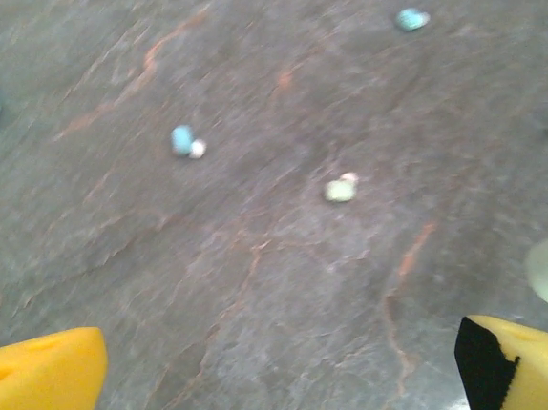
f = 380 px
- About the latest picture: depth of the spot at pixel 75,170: 0.263 metres
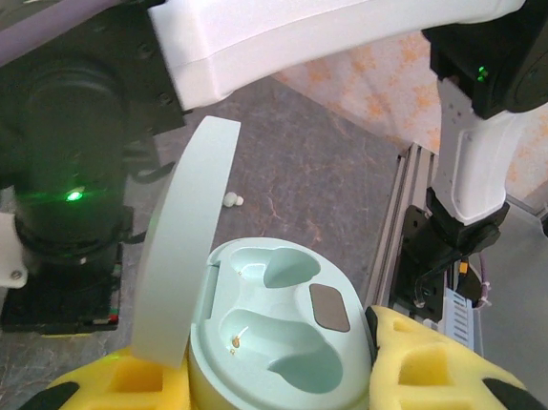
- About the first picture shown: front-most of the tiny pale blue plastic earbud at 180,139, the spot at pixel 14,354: the spot at pixel 14,354
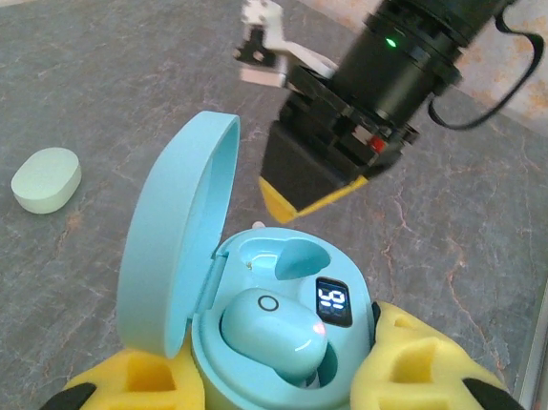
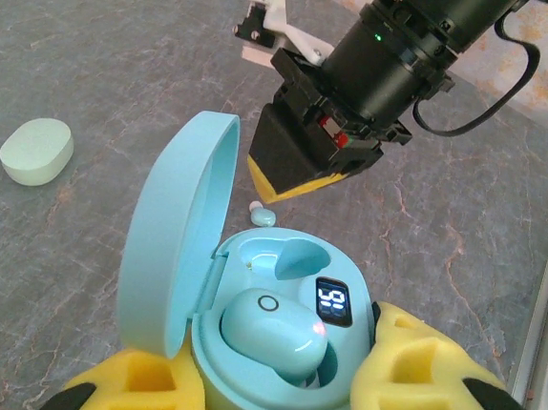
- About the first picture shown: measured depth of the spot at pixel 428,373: 0.242 metres
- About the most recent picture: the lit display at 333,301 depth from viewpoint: 0.088 metres
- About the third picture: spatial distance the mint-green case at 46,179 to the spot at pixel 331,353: 0.301 metres
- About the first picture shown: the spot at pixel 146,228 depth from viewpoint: 0.254 metres
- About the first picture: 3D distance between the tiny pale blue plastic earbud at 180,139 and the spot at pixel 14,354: 0.209 metres
